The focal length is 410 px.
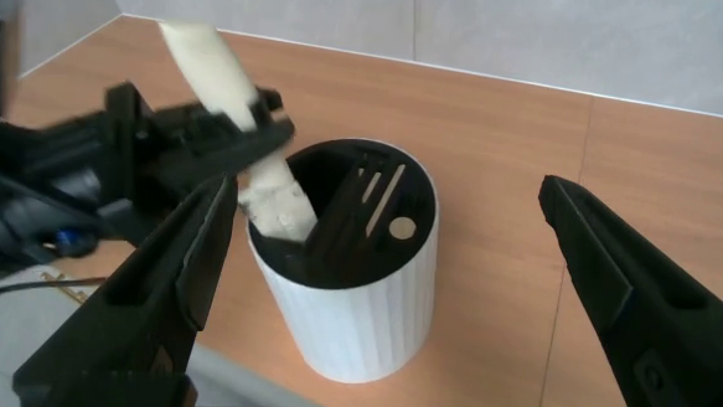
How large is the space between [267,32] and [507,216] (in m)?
0.62

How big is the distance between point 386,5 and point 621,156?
44.3cm

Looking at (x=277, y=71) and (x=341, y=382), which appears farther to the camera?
(x=277, y=71)

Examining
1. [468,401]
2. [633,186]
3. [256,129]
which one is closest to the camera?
[256,129]

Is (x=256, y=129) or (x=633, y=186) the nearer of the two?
(x=256, y=129)

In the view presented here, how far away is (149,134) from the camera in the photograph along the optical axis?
0.837ft

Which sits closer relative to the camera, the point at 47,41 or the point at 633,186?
the point at 633,186

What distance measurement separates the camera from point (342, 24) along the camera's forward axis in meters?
0.75

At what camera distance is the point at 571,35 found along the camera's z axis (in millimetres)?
589

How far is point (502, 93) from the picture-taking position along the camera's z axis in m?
0.69

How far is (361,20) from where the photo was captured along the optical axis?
0.72 meters

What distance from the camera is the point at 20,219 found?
24.1cm

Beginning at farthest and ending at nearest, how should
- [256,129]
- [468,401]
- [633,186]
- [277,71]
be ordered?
[277,71]
[633,186]
[468,401]
[256,129]

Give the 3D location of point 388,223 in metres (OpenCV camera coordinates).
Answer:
(0.021, 0.016, 0.316)

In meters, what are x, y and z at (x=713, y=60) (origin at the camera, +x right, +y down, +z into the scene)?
(0.475, -0.194, 0.537)

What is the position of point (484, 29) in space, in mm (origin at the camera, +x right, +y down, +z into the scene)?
(196, -279, 639)

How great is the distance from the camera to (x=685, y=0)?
1.642 feet

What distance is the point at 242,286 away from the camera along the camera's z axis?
0.51 m

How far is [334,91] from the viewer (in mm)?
745

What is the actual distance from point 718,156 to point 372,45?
0.57 m

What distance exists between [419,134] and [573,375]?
0.40 metres

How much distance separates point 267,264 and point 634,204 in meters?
0.49

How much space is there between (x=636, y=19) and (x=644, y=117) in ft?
0.51
